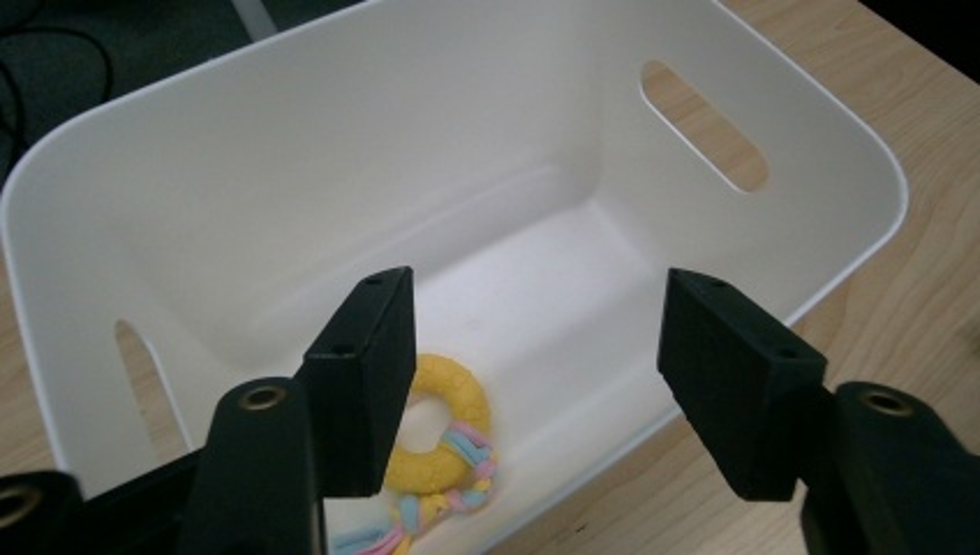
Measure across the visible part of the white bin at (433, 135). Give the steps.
Real span ≈ 26.1 cm
Opposite edges: (46, 420), (847, 112)
Span in pixels = √((847 - 46)² + (420 - 112)²) = 858 px
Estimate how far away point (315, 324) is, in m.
0.284
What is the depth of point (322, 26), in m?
0.191
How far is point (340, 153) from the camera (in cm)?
24.0
